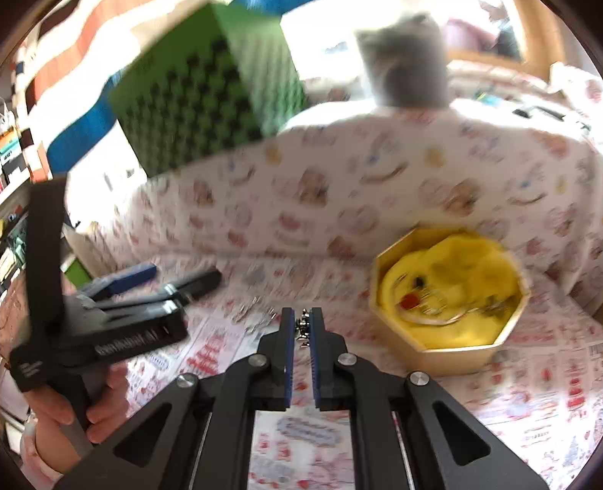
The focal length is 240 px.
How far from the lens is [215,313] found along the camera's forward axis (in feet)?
0.75

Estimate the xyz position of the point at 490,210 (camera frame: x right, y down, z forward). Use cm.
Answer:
(16.1, -3.1, 14.9)

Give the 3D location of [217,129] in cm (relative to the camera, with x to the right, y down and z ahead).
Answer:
(-6.7, -9.3, 16.3)

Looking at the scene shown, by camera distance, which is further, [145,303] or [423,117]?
[423,117]

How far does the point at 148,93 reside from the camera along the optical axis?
0.14 m

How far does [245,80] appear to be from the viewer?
13.2 cm

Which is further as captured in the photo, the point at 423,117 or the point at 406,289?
the point at 406,289

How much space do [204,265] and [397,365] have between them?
0.861 feet

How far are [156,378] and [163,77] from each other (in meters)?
0.28

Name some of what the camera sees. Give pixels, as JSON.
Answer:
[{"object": "silver chain", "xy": [303, 327]}]

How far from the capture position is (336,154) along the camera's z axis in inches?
6.80

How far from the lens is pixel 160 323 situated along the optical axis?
9.0 centimetres

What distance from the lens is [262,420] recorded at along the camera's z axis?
130 mm

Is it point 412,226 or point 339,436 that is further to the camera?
point 412,226

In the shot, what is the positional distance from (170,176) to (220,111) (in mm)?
134

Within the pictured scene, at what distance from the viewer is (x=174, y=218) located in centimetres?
29.7

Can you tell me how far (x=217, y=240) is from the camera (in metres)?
0.29

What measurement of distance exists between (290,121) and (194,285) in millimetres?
159
